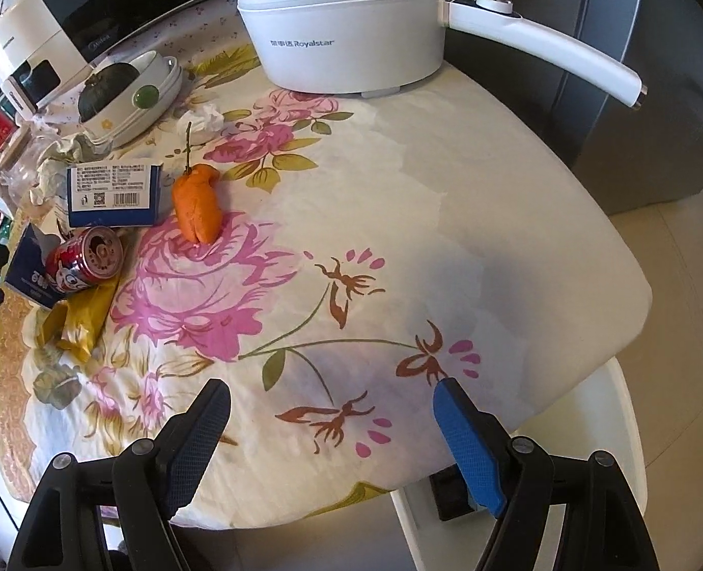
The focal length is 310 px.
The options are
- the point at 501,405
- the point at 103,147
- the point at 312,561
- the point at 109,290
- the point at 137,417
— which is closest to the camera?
the point at 501,405

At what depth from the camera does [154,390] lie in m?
0.187

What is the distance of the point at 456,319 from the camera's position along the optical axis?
7.19 inches

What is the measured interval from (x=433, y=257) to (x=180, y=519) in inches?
10.10

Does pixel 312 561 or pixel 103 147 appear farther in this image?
pixel 312 561

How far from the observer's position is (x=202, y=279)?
21.5 cm

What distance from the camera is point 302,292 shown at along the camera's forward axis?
0.201m

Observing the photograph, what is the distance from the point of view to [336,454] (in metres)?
0.158

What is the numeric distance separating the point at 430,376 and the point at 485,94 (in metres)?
0.293

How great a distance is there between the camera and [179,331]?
20.0 cm

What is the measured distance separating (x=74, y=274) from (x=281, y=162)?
210 mm

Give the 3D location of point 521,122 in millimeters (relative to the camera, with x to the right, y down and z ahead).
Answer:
(171, -164, 250)

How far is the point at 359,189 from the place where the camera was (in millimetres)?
231

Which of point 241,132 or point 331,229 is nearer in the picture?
point 331,229

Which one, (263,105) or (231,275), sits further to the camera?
(263,105)

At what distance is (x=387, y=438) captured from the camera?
0.159 m

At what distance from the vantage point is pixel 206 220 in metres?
0.218

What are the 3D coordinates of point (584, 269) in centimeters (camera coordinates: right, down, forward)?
(17.1, -1.3, 18.4)

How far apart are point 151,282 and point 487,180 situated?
0.284m

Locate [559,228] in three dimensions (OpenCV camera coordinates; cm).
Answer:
(15.9, -4.5, 19.9)

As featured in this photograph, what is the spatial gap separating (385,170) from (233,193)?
0.127 metres

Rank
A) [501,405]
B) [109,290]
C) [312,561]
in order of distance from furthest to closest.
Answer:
[312,561], [109,290], [501,405]

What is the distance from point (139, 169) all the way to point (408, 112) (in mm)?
246
